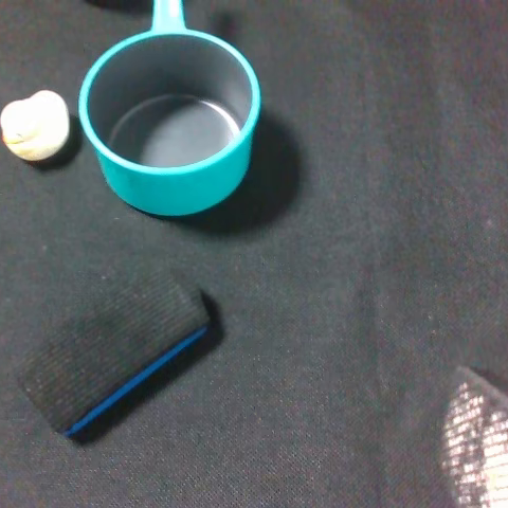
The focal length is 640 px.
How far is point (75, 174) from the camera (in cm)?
45.4
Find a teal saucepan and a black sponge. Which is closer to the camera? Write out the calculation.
Teal saucepan: pixel (170, 105), depth ~ 47.5 cm
Black sponge: pixel (149, 314), depth ~ 37.7 cm
Depths: 37.7 < 47.5
Closer: black sponge
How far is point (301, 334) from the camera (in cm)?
39.7
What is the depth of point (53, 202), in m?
0.45
